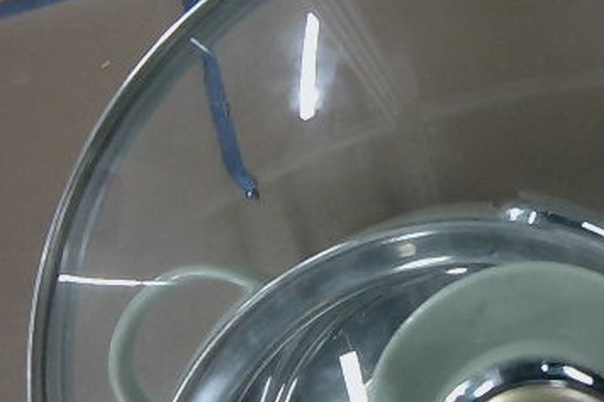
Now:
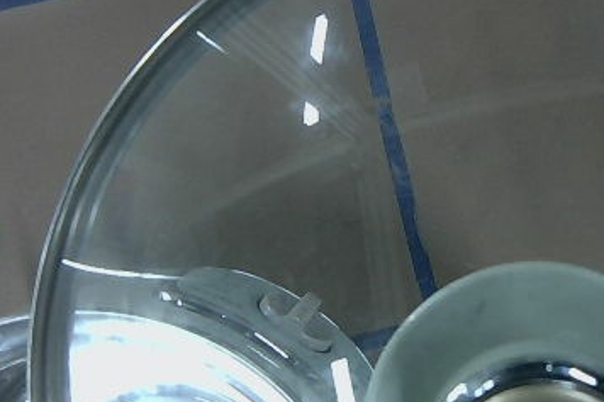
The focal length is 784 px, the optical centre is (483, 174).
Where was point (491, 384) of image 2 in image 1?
moved
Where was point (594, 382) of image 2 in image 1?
moved
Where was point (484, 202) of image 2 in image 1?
out of view
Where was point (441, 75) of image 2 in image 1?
out of view
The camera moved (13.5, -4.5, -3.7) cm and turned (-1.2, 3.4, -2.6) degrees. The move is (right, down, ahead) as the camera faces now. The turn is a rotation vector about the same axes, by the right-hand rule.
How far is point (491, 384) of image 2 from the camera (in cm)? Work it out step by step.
Match in image 1: it moved, so can't triangulate
Estimated depth: about 14.2 cm
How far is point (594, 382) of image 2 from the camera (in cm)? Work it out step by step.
Match in image 1: it moved, so can't triangulate
Estimated depth: about 14.1 cm
